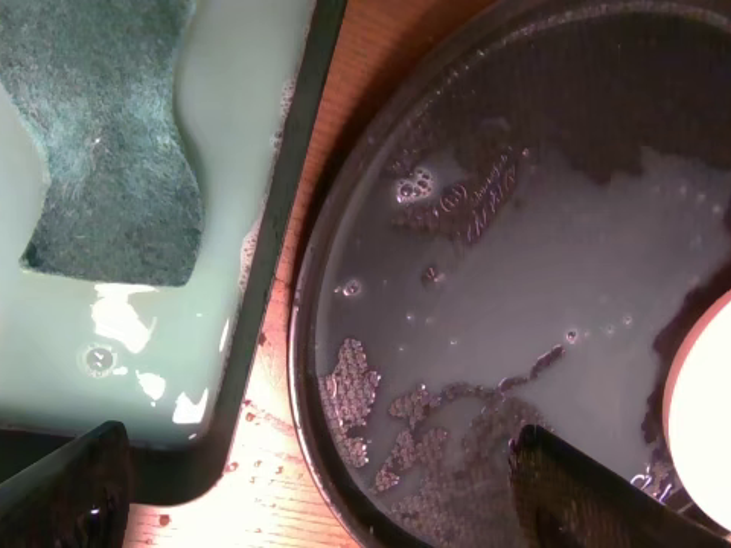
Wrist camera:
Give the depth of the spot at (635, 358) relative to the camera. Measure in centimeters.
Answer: 30.3
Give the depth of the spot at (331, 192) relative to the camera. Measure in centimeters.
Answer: 22.6
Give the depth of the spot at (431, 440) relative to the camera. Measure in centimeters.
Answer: 28.2
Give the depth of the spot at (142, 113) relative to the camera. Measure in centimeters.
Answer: 18.3
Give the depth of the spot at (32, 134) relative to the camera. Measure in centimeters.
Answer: 18.1
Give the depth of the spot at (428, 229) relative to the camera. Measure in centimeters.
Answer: 24.6
